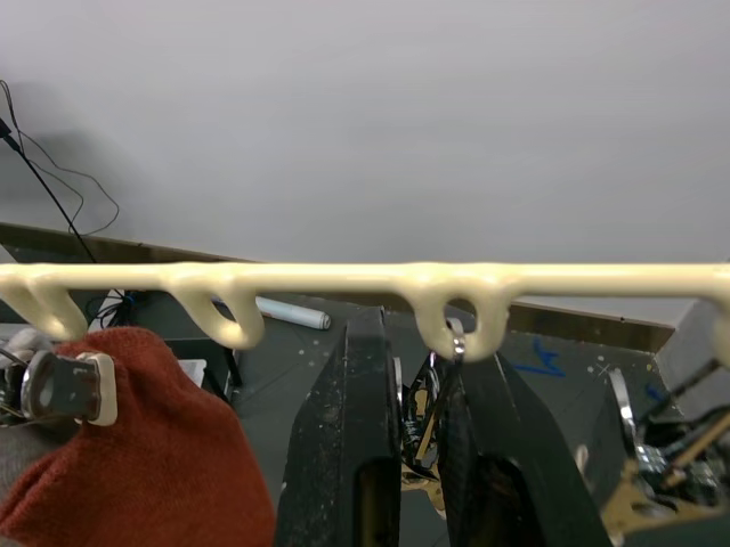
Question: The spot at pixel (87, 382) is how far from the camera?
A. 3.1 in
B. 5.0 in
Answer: B

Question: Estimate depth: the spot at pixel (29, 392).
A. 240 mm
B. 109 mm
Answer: B

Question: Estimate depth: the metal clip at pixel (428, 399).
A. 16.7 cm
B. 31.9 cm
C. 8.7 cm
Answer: C

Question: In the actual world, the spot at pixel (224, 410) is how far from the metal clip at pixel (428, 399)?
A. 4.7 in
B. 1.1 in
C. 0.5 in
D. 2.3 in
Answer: A

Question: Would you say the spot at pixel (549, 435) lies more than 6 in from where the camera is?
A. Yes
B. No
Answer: B

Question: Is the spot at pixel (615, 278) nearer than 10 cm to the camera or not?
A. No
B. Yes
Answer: B

